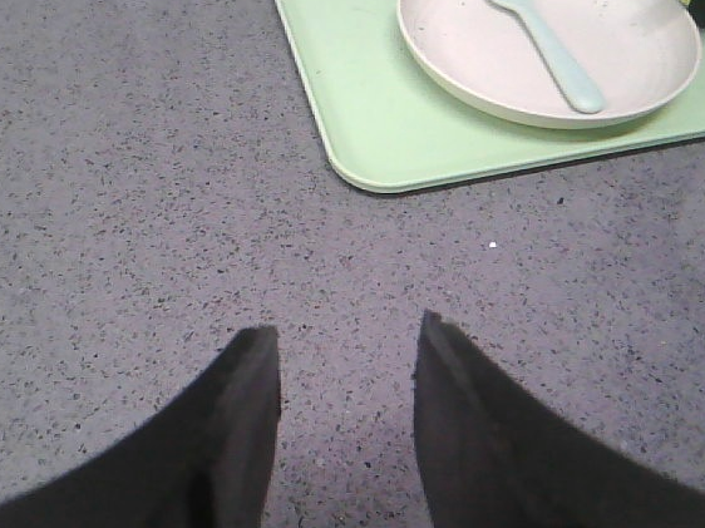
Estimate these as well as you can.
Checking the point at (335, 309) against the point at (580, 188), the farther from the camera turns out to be the point at (580, 188).
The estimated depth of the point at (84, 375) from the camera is 282 mm.
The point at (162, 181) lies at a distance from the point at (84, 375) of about 117 mm.
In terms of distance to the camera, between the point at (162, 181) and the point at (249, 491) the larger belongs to the point at (162, 181).
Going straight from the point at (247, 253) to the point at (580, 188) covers 194 mm.
